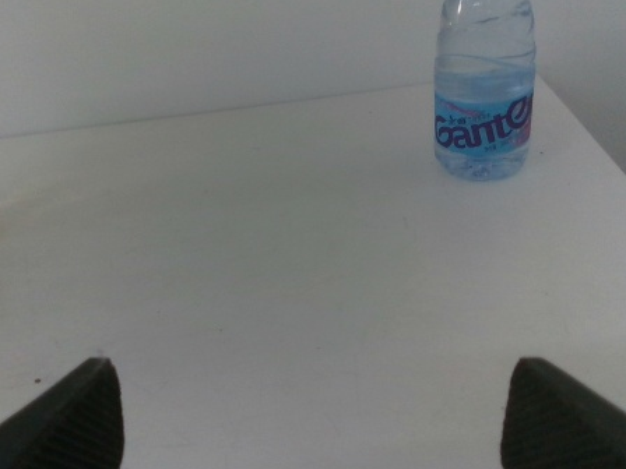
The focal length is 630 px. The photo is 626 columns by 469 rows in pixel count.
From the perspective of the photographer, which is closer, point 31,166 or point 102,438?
point 102,438

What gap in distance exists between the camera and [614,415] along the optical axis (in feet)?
0.311

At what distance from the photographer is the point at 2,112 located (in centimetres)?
61.1

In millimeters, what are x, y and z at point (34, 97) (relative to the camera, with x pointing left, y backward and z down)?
(272, -604, -135)

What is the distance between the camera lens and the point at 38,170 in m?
0.546

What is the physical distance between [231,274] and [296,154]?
0.534 feet

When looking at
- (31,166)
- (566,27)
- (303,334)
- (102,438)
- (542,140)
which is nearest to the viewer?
(102,438)

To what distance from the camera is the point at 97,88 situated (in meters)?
0.603

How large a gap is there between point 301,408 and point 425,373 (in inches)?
2.50

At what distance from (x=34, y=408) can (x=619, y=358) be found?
0.290m

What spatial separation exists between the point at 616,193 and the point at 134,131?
1.345 ft

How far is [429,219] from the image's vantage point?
0.425m

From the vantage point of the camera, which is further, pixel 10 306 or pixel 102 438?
pixel 10 306

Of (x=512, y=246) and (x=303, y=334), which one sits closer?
(x=303, y=334)

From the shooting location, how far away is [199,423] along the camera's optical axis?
0.299 meters

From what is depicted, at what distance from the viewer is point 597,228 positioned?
399 millimetres

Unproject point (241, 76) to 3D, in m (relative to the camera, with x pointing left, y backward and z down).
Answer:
(0.069, -0.606, -0.152)

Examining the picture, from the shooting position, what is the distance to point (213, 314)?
36.5 cm

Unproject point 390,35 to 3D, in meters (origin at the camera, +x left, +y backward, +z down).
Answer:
(-0.071, -0.595, -0.184)

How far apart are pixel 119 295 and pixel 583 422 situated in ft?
1.102

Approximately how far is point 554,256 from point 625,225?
55 mm

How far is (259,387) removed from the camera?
1.034 ft

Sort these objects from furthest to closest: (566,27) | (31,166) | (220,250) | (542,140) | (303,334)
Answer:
(566,27) > (31,166) > (542,140) > (220,250) > (303,334)
